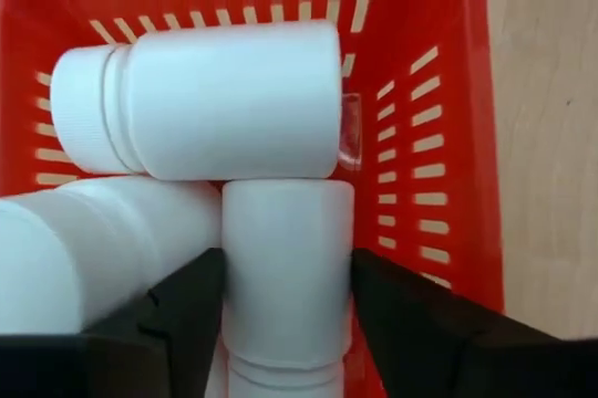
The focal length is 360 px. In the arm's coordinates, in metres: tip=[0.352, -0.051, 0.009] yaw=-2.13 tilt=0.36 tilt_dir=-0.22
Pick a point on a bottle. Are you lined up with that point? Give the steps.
Bottle: pixel (206, 104)
Going straight down, the gripper lands at: (285, 261)
Gap right in the image ≈ -0.017 m
Gap up in the image ≈ 0.041 m
Image right, in the arm's axes = (cos(yaw), sin(yaw)) = (cos(-2.13), sin(-2.13)) = (-0.531, -0.848)
Image up, in the arm's axes = (-sin(yaw), cos(yaw)) = (0.848, -0.531)
Move = gap right × image right + gap up × image up = -0.017 × (-0.531, -0.848) + 0.041 × (0.848, -0.531) = (0.044, -0.007) m
Target = tip + move = (0.352, -0.051) + (0.044, -0.007) = (0.396, -0.058) m
Distance to move = √(0.044² + (-0.007)²) = 0.045 m
Lined up (within 0.02 m)? 0.045 ≥ 0.02, so no
